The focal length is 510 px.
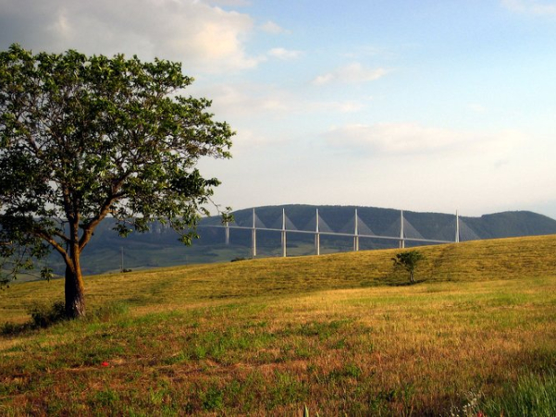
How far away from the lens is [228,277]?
7473 cm

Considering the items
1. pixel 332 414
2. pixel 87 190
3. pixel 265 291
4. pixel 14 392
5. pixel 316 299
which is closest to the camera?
pixel 332 414

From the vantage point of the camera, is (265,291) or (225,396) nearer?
(225,396)

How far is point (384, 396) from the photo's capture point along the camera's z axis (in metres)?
8.83

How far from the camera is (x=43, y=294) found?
231 feet

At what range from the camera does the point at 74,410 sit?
31.5 ft

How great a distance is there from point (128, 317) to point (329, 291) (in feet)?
84.7

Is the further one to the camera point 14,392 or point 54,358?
point 54,358

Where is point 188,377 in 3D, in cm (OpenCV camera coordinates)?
(-210, 396, 1176)

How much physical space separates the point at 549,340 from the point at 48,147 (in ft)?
76.4

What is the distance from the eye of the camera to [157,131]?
26.2 metres

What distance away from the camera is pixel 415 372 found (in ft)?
34.4

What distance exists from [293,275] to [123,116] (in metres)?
50.8

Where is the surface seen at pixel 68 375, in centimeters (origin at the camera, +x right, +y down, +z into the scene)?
(-547, 438, 1306)

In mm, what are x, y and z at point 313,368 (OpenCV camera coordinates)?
(794, 3644, 11540)

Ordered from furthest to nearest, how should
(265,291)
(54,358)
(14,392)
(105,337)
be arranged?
(265,291) > (105,337) > (54,358) > (14,392)

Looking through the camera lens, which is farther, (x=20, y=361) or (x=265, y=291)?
(x=265, y=291)

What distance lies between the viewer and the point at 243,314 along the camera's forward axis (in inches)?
994

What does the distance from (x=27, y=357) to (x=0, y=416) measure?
7248 mm

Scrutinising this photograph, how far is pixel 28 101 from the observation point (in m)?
25.4

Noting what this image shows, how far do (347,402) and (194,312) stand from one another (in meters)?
21.5

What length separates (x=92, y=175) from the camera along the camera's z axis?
932 inches

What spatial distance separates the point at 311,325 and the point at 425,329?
4.45m
